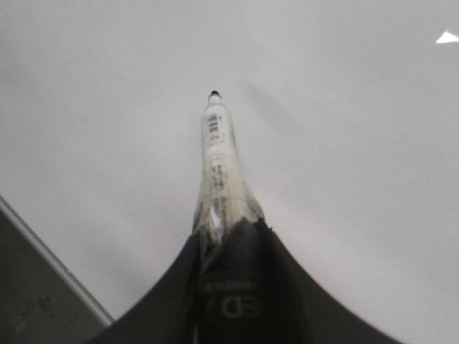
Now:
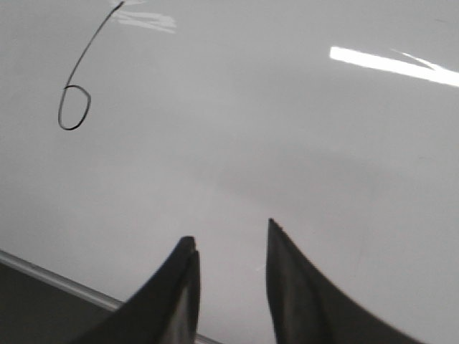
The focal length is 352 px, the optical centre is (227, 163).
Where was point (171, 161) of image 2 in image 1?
hidden
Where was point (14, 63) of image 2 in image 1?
[95, 54]
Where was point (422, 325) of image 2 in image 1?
out of view
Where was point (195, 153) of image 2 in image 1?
hidden
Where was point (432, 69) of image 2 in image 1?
out of view
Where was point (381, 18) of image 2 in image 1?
out of view
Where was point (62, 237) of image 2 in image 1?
[101, 262]
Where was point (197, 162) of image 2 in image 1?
hidden
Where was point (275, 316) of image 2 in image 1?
on the gripper
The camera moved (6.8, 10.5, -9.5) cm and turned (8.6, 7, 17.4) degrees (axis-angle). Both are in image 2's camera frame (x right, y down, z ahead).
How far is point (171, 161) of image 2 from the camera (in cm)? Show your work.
Match in image 1: hidden, so can't triangulate
Depth by eye ≈ 34.7 cm
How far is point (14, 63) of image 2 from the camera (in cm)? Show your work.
Match in image 1: (95, 54)
Lens distortion: small
Without the rotation = (95, 54) rotated by (-8.6, -7, -17.4) degrees = (28, 156)
Disparity in y = 156 − 63 = 93 px
Pixels from centre = 156 − 163 = -7 px
Depth = (focal length × move down − pixels from centre × move ahead) ÷ disparity = (352 × 10.5 − (-7) × (-9.5)) ÷ 93 = (3696 − 66.5) ÷ 93 = 3629.5 ÷ 93 = 39.0 cm
